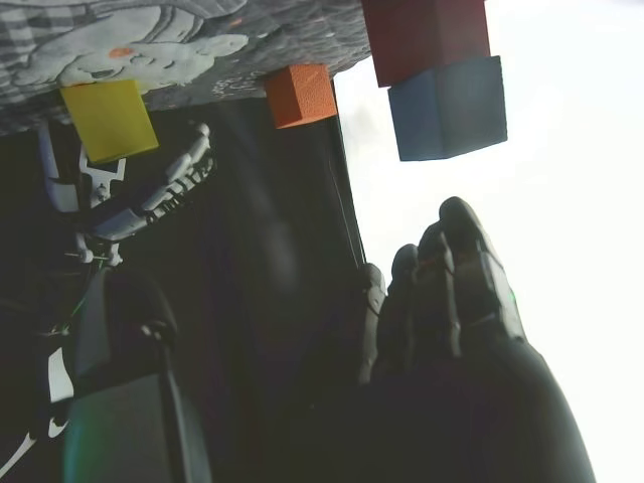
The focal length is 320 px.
| the spot at (88, 92) range from camera | 26 centimetres. |
